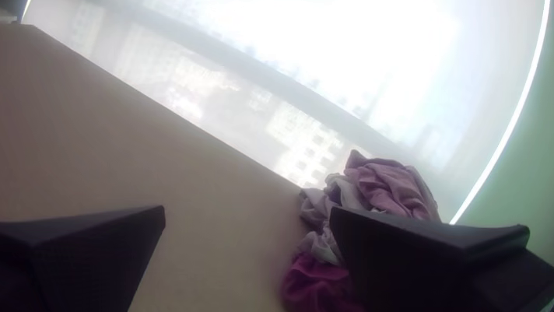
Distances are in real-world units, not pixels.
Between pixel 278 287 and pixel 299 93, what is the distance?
501 millimetres

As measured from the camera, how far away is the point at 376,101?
0.66 meters

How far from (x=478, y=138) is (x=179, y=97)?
0.89 metres

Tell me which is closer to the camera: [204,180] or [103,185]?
[103,185]

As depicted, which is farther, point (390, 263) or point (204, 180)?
point (204, 180)

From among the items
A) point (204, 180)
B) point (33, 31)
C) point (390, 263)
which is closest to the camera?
point (390, 263)

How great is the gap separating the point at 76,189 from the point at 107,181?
45mm

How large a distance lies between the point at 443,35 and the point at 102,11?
105.0 cm

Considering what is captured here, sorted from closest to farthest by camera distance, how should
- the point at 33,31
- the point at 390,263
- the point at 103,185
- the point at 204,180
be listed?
the point at 390,263 → the point at 103,185 → the point at 204,180 → the point at 33,31

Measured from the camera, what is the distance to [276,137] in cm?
69.8

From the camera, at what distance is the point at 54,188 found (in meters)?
0.20

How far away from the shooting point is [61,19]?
653 millimetres

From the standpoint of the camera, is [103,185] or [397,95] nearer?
[103,185]

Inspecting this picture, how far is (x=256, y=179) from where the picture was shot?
500 mm

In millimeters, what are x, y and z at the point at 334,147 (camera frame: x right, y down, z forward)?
(153, -22, 692)

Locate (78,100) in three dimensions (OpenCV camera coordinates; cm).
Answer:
(-34.8, -9.5, 36.8)

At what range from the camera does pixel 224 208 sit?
14.38 inches

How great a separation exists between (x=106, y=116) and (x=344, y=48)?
56.4 centimetres

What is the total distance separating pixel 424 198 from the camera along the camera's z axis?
13.86 inches

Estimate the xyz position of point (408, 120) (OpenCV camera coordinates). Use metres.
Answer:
(0.355, -0.090, 0.655)

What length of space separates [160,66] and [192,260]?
612 mm

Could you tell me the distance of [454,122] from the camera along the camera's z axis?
634 millimetres

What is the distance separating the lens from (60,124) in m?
0.29
